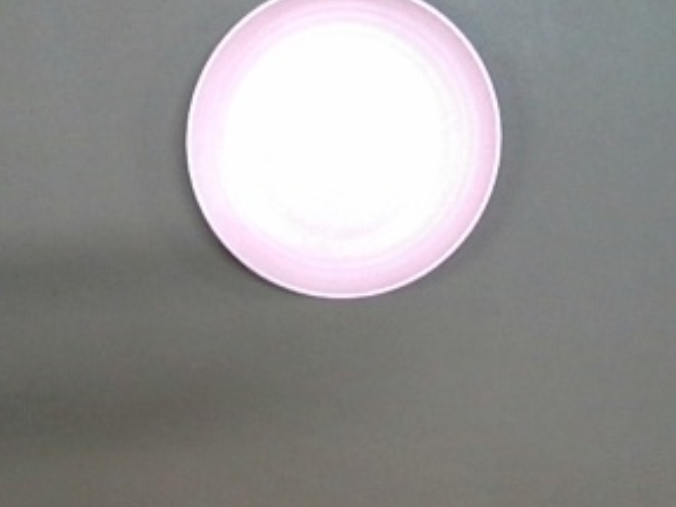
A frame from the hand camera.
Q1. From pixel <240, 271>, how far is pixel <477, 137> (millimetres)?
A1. Around 175 mm.

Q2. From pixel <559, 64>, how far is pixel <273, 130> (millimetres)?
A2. Around 187 mm.

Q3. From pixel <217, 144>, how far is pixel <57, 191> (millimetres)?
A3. Around 112 mm.

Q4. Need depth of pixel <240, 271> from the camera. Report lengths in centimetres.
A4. Around 60.4 cm.

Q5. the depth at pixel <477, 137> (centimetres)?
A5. Around 58.1 cm.

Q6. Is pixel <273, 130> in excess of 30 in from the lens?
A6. No.

